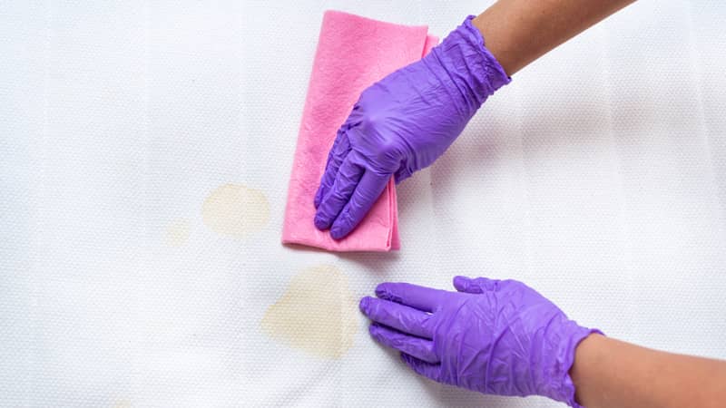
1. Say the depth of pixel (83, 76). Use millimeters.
Somewhere near 807 mm.
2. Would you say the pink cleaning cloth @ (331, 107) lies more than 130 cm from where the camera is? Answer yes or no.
no
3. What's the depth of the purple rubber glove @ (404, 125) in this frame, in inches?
The purple rubber glove @ (404, 125) sits about 31 in away.
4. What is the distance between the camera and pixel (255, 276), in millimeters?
Approximately 791 mm.
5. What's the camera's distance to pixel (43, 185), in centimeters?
Estimated at 78 cm.
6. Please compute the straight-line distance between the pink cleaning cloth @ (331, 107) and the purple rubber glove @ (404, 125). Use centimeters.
8 cm
